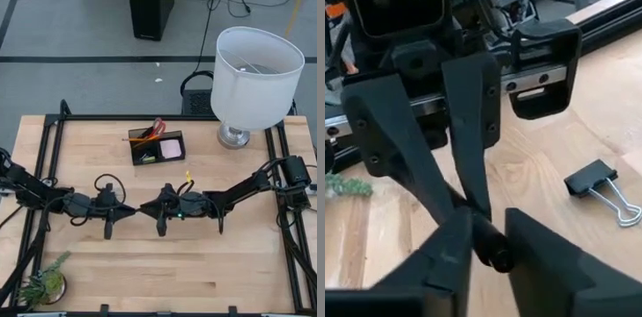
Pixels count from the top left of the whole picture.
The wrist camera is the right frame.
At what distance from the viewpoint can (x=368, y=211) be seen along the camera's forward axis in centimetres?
35.3

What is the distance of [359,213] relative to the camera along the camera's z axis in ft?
1.17

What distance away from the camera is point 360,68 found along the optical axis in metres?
0.17

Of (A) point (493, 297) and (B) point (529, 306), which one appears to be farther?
(A) point (493, 297)

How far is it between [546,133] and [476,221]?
0.25 m

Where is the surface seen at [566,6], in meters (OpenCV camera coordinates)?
(0.786, -1.459, 3.335)

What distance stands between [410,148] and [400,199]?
0.22 meters

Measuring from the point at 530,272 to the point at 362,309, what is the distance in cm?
5.2

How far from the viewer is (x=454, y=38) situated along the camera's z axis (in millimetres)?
182

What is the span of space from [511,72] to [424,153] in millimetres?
81

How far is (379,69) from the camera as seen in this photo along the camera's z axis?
0.17 m

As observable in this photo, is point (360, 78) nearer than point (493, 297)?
Yes

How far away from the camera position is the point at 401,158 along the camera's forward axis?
14.5 cm

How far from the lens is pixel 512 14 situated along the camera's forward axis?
1.97 m

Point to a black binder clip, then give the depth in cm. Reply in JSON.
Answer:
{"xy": [600, 187], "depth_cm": 25.9}

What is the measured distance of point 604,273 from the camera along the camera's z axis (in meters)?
0.07

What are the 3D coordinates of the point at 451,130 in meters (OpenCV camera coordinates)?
(-0.015, -0.013, 0.154)

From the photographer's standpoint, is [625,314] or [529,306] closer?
[625,314]
